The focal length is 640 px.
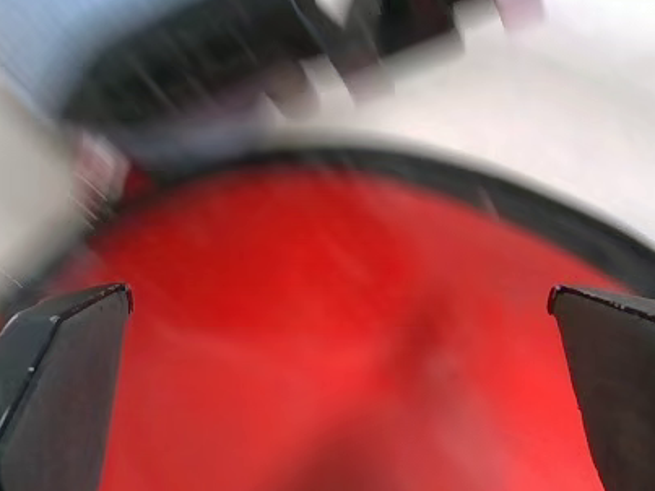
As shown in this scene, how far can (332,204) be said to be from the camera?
7.85 inches

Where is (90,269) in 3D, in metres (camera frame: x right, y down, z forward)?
(-0.065, 0.006, 0.171)

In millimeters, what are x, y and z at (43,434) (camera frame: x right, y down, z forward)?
(-30, 20, 66)

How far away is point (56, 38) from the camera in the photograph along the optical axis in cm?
14.3

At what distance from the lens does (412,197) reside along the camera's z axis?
205mm

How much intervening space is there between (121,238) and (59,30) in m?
0.060

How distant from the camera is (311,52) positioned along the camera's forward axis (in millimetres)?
145

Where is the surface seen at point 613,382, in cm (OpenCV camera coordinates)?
(3.9, 1.9, 8.9)

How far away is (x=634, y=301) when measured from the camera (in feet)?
0.297

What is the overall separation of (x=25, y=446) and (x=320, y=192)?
147mm

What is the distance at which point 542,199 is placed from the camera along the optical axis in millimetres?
214

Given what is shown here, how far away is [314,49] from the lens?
144mm

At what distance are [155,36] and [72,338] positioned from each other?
0.281 feet

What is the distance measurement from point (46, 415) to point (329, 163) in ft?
0.496

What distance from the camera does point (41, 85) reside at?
149mm

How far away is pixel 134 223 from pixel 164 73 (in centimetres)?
5.5

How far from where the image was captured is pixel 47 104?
0.151 meters
